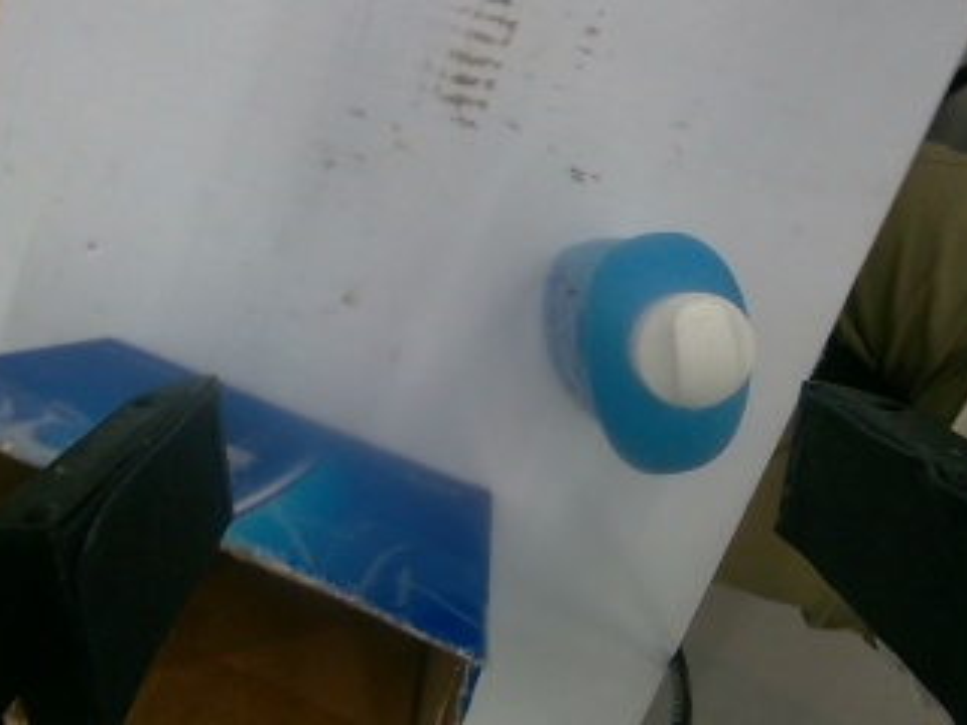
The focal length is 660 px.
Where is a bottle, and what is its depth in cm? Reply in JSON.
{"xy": [654, 351], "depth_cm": 18.3}
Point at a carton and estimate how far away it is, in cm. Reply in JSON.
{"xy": [297, 512], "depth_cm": 26.6}
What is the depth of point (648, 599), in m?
0.392
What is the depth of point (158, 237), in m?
0.381
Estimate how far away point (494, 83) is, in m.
0.358
